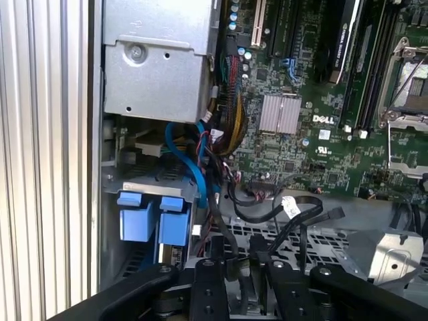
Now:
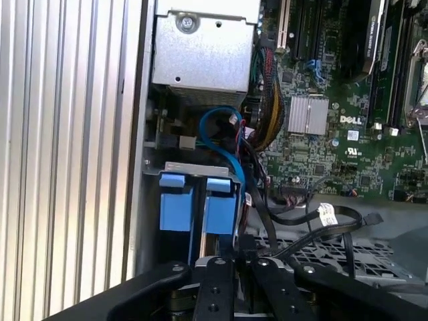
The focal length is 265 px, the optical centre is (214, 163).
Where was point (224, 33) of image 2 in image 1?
[173, 63]
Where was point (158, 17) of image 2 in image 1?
[106, 46]
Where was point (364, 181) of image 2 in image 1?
[332, 178]
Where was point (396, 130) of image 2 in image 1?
[366, 132]
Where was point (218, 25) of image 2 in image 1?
[166, 56]
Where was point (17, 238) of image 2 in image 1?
[8, 218]
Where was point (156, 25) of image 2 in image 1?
[104, 55]
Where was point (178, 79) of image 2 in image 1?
[129, 109]
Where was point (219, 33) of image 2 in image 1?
[168, 63]
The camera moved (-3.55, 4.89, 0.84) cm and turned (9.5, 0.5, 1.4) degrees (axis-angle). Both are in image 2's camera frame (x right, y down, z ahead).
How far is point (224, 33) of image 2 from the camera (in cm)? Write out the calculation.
Same point in image 1: (173, 63)
Lens distortion: small
Corrected for the turn = (173, 63) rotated by (-9.5, -0.5, -1.4) degrees = (171, 112)
Parallax in y = 112 - 33 = 79 px
Pixels from centre = 112 - 163 = -51 px
Depth = (focal length * move down - pixels from centre * move ahead) / parallax = (265 * 4.89 - (-51) * 0.84) / 79 = (1295.85 - (-42.84)) / 79 = 1338.69 / 79 = 16.9 cm
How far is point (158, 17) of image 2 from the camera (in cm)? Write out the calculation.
Same point in image 1: (106, 46)
Lens distortion: small
Corrected for the turn = (106, 46) rotated by (-9.5, -0.5, -1.4) degrees = (107, 98)
Parallax in y = 98 - 17 = 81 px
Pixels from centre = 98 - 163 = -65 px
Depth = (focal length * move down - pixels from centre * move ahead) / parallax = (265 * 4.89 - (-65) * 0.84) / 81 = (1295.85 - (-54.6)) / 81 = 1350.45 / 81 = 16.7 cm
